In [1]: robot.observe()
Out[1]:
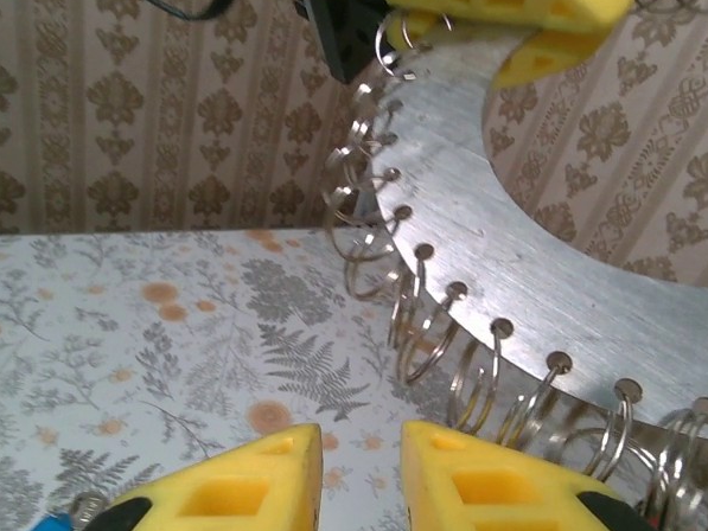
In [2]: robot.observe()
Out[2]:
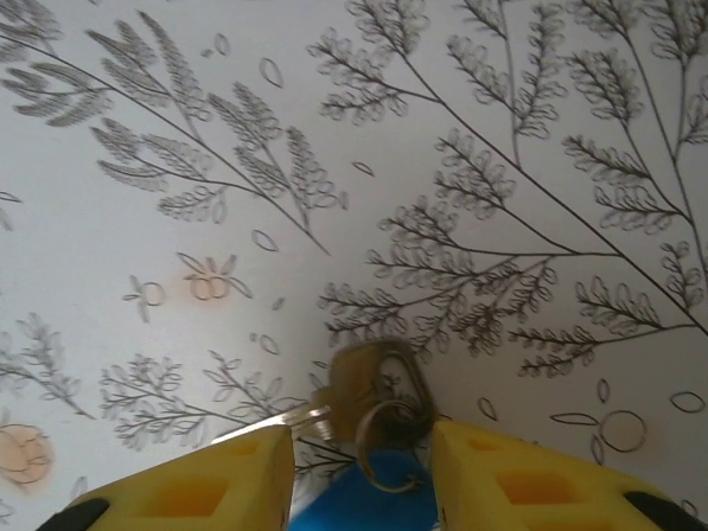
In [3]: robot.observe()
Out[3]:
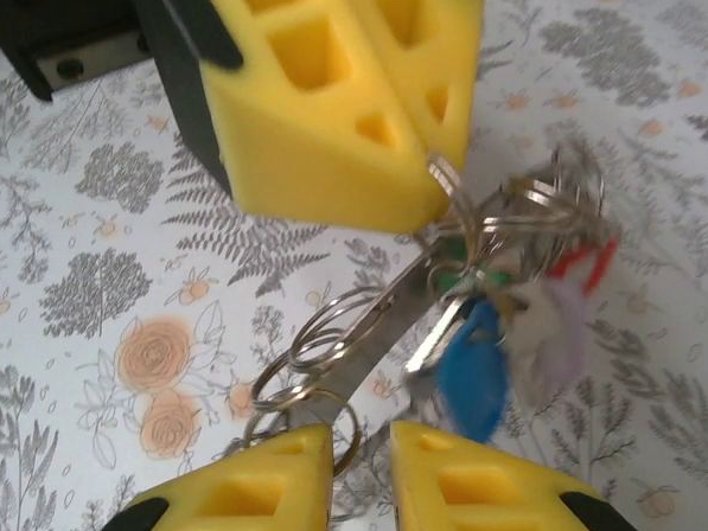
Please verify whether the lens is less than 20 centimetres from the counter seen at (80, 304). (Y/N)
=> N
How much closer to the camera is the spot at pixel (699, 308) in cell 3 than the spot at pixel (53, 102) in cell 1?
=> 33 centimetres
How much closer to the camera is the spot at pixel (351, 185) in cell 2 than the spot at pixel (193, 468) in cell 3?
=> 12 centimetres
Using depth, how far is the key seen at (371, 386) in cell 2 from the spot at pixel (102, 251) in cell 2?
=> Approx. 7 centimetres
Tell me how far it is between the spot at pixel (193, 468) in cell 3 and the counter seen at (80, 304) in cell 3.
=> Approx. 12 centimetres
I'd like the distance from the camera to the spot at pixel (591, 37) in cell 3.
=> Approx. 38 centimetres
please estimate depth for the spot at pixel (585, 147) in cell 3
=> Approx. 32 centimetres
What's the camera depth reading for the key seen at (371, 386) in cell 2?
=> Approx. 10 centimetres
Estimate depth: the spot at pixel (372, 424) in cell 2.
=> Approx. 10 centimetres
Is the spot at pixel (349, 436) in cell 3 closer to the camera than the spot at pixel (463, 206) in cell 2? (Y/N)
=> N
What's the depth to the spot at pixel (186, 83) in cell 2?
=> Approx. 10 centimetres
